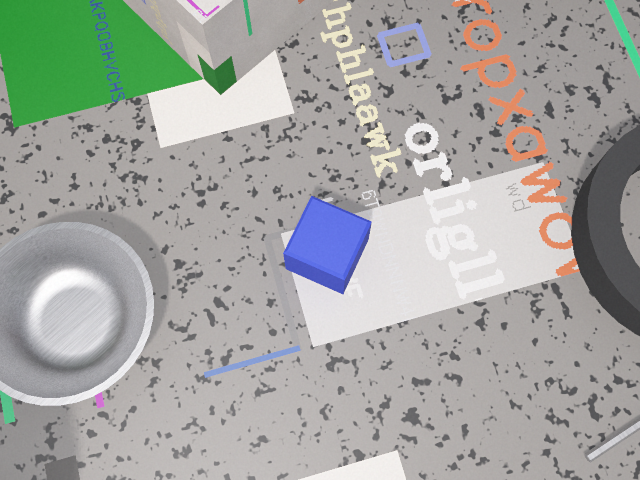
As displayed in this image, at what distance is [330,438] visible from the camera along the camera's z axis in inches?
13.46

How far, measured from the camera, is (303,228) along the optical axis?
0.340 m

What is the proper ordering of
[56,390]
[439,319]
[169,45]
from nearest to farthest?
[56,390]
[439,319]
[169,45]

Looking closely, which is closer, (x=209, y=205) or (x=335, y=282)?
(x=335, y=282)

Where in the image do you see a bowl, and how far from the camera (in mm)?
(70,312), 355 mm

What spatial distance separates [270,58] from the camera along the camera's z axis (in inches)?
15.62

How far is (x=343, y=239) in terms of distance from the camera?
33.9 cm

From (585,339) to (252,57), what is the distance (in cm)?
20.1

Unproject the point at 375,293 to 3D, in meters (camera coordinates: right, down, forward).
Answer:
(0.025, 0.024, 0.361)

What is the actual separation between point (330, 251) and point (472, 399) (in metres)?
0.089

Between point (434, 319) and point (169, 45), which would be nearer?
point (434, 319)

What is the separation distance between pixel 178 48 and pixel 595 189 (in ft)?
0.672

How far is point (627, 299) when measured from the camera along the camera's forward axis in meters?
0.335

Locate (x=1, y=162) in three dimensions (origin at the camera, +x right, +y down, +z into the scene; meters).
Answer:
(-0.151, -0.037, 0.381)

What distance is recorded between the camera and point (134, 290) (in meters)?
0.349

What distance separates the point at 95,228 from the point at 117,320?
42mm

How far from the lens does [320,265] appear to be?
335 millimetres

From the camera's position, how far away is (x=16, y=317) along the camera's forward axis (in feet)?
1.151
